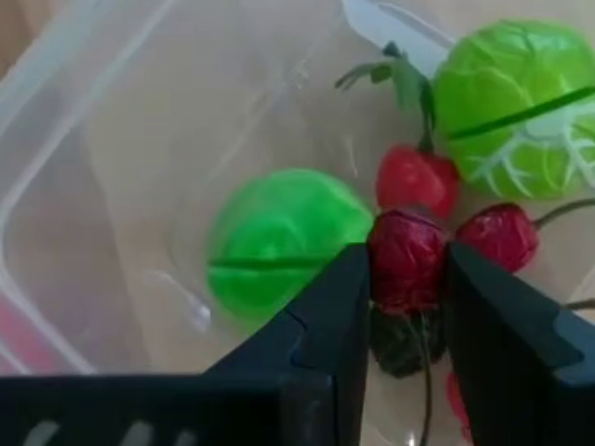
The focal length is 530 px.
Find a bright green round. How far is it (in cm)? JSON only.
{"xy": [285, 233], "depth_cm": 13.9}
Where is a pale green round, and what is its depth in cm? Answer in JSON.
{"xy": [527, 109], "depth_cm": 13.1}
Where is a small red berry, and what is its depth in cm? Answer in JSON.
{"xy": [405, 259], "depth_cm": 9.8}
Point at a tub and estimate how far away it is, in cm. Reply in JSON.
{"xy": [28, 160], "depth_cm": 19.3}
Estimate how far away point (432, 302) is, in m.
0.101
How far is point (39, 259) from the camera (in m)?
0.185
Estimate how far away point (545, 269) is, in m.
0.168
